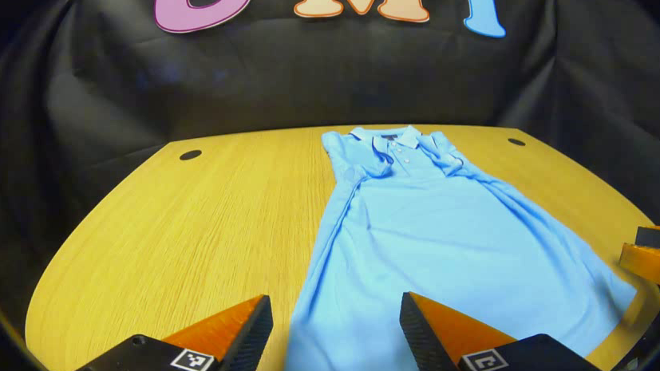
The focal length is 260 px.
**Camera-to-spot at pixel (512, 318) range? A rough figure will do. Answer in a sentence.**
In camera coordinates, the spot at pixel (512, 318) has a depth of 15 centimetres.

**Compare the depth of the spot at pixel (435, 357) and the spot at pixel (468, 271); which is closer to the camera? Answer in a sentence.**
Between the spot at pixel (435, 357) and the spot at pixel (468, 271), the one more in the foreground is the spot at pixel (435, 357).

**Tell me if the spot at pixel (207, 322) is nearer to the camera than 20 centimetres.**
Yes.

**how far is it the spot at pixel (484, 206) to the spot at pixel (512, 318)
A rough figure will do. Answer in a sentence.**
The straight-line distance between the spot at pixel (484, 206) and the spot at pixel (512, 318) is 19 centimetres.

